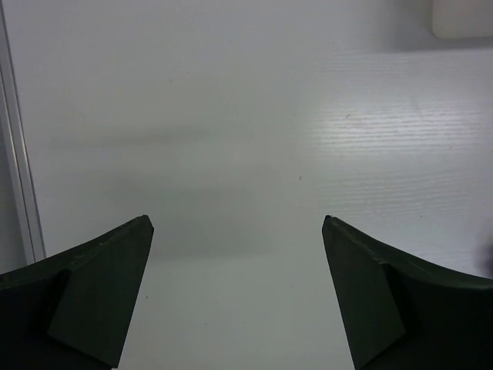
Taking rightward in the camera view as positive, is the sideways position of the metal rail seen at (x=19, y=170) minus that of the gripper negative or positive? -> negative
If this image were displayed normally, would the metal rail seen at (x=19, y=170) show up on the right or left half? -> left
